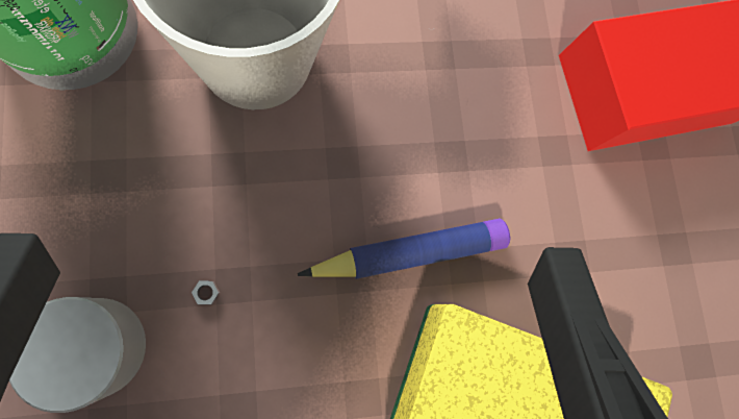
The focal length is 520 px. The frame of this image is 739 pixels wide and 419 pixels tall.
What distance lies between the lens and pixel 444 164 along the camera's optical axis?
9.83 inches

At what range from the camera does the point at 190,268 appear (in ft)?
0.741

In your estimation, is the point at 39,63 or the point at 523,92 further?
the point at 523,92

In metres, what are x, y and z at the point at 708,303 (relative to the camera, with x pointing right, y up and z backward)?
(0.160, -0.045, -0.254)

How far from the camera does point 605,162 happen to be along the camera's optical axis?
0.261 m

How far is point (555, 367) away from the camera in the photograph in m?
0.109

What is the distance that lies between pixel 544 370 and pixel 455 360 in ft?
0.115

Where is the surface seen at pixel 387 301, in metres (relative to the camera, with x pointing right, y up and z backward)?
(0.008, -0.041, -0.234)

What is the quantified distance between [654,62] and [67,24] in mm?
243

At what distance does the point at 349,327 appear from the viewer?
0.755 feet

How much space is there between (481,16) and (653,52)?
0.081 meters

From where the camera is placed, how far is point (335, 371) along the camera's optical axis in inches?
8.90

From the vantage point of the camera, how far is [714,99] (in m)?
0.235

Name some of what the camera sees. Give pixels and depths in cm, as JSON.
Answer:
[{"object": "cylinder", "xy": [79, 353], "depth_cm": 18.6}, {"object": "nut", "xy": [198, 289], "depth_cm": 22.0}, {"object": "cup", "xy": [240, 13], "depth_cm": 24.6}, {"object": "sponge", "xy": [480, 388], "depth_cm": 20.0}, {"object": "marker", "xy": [414, 250], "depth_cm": 22.6}, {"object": "block", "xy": [670, 73], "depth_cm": 23.5}]

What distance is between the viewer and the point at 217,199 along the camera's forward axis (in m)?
0.232

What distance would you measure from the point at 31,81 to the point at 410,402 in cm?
21.4
